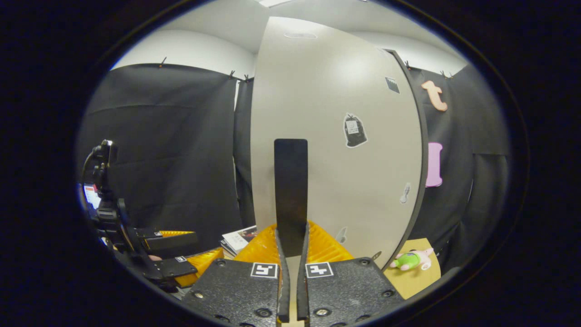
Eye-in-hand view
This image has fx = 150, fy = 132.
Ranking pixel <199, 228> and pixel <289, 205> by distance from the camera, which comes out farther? pixel <199, 228>
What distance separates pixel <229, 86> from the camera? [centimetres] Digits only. 95
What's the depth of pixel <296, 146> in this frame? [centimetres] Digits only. 12
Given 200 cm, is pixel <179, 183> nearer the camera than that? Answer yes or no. Yes
